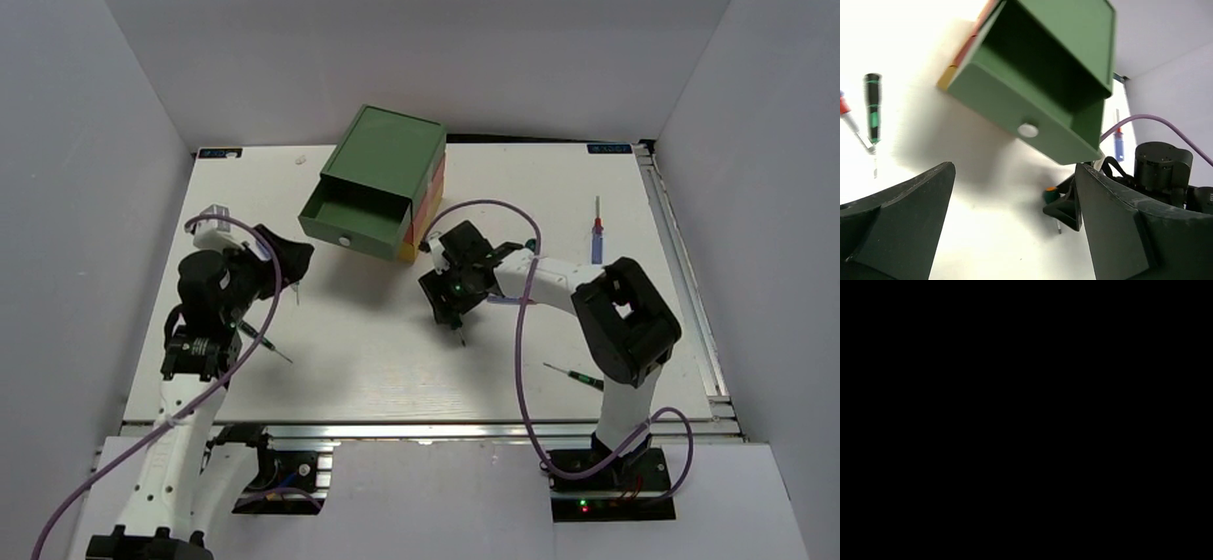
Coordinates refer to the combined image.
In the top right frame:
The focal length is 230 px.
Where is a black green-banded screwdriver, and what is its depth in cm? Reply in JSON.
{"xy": [872, 111], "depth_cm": 31.3}
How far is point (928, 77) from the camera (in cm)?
38.9
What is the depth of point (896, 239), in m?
0.085
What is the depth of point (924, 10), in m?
0.420
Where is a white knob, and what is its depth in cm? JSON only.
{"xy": [1027, 130], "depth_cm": 25.0}
